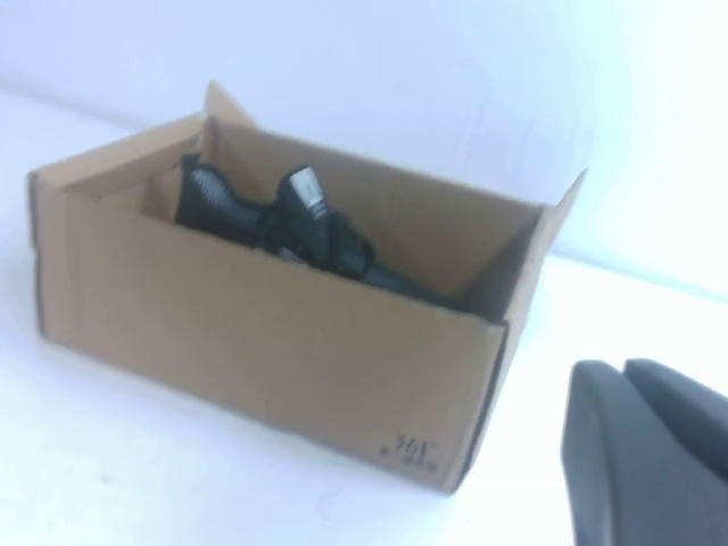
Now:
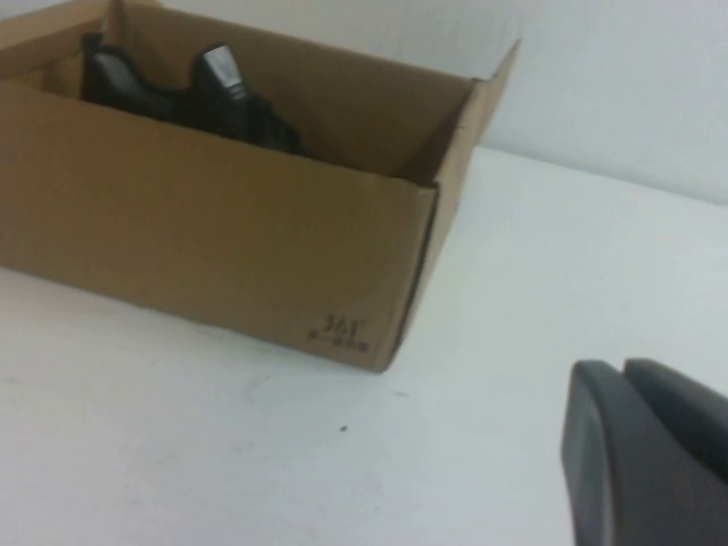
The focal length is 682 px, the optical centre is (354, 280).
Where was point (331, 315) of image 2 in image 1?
[402, 435]
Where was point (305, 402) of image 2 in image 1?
[374, 520]
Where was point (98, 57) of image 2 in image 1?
[195, 174]
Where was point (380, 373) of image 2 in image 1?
[449, 495]
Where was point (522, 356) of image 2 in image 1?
hidden
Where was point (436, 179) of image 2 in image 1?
[505, 317]
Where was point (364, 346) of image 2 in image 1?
[433, 466]
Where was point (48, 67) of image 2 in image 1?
[150, 182]
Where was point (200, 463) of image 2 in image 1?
out of view
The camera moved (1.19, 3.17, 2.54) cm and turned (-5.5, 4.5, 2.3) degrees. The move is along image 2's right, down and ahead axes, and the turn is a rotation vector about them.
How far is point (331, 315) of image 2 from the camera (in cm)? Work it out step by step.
In image 1: (402, 435)
Lens distortion: small
Corrected for the turn = (402, 435) rotated by (5.5, -4.5, -2.3) degrees = (353, 366)
Shift in y = 366 - 315 = 51 px
Pixels from centre = 366 - 280 = 86 px
Depth = (focal length · move down - pixels from centre · move ahead) / shift = (682 · 3.17 - 86 · 2.54) / 51 = (2161.94 - 218.44) / 51 = 1943.5 / 51 = 38.1 cm
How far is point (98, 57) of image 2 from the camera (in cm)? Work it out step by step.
In image 1: (195, 174)
Lens distortion: small
Corrected for the turn = (195, 174) rotated by (5.5, -4.5, -2.3) degrees = (128, 110)
Shift in y = 110 - 57 = 53 px
Pixels from centre = 110 - 280 = -170 px
Depth = (focal length · move down - pixels from centre · move ahead) / shift = (682 · 3.17 - (-170) · 2.54) / 53 = (2161.94 - (-431.8)) / 53 = 2593.74 / 53 = 48.9 cm
